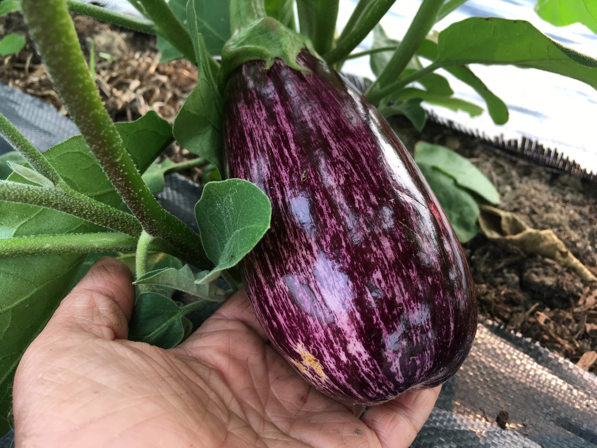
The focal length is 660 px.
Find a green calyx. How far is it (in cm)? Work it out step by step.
Location: (263, 46)
Edges: (221, 53), (308, 40)
Size in pixels = √((308 − 221)² + (53 − 40)²) = 88 px
Physical size ≈ 4.0 cm
Distance = focal length × physical size ÷ size in pixels = 660 × 4.0 ÷ 88 = 30.0 cm
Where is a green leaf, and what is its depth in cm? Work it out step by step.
Location: (202, 116)
Edges: (200, 34), (202, 156)
Size in pixels = √((202 − 200)² + (156 − 34)²) = 122 px
Physical size ≈ 5.4 cm
Distance = focal length × physical size ÷ size in pixels = 660 × 5.4 ÷ 122 = 29.2 cm
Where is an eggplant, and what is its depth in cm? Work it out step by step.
Location: (345, 236)
Edges: (262, 62), (412, 389)
Size in pixels = √((412 − 262)² + (389 − 62)²) = 360 px
Physical size ≈ 14.0 cm
Distance = focal length × physical size ÷ size in pixels = 660 × 14.0 ÷ 360 = 25.7 cm
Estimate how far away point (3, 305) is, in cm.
26.8
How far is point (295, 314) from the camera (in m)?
0.25
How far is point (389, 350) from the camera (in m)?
0.25
